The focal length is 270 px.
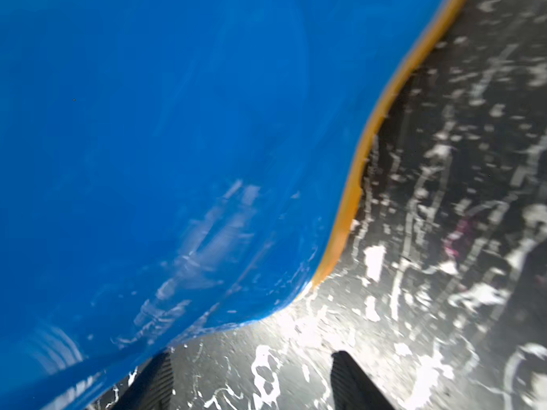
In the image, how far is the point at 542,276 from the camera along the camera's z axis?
0.450 feet

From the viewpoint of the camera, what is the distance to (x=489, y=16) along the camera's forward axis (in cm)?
14.3

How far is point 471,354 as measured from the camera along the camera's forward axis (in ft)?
0.49

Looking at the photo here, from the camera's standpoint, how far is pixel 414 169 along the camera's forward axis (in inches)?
6.28

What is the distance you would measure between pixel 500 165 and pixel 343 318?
0.12m

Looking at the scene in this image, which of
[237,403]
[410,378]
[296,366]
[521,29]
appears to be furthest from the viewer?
[237,403]

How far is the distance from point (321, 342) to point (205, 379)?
0.12 metres

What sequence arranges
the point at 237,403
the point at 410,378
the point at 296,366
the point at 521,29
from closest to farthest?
the point at 521,29
the point at 410,378
the point at 296,366
the point at 237,403

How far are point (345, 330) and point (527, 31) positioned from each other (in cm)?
17.5

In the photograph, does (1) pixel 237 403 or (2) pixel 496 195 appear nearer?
(2) pixel 496 195

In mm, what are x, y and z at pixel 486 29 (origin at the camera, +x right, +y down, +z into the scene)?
(105, -81, 143)

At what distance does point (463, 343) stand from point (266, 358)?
0.426 feet

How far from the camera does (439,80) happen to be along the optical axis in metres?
0.15

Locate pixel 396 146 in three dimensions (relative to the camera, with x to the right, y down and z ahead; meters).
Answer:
(0.071, -0.032, 0.163)

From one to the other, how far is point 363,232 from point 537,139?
0.292 ft

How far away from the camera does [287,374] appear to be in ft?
0.66

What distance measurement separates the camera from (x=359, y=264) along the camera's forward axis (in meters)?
0.17

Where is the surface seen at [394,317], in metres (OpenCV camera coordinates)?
(0.073, 0.064, 0.166)

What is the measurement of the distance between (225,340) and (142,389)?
0.588 feet

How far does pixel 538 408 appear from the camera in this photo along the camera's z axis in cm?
13.9

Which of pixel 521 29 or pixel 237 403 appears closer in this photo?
pixel 521 29

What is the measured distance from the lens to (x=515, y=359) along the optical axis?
0.468 ft

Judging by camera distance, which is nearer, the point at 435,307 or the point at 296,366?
the point at 435,307
